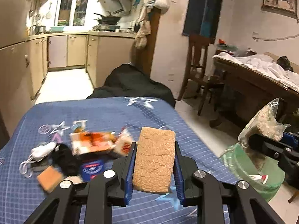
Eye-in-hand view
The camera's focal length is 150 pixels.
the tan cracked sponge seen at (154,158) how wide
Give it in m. Approx. 0.027 metres
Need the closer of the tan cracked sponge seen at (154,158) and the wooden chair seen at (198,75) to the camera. The tan cracked sponge
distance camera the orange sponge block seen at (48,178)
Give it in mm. Approx. 211 millimetres
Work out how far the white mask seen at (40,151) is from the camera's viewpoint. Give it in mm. Approx. 250 millimetres
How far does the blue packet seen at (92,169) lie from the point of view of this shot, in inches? Approx. 10.4 inches
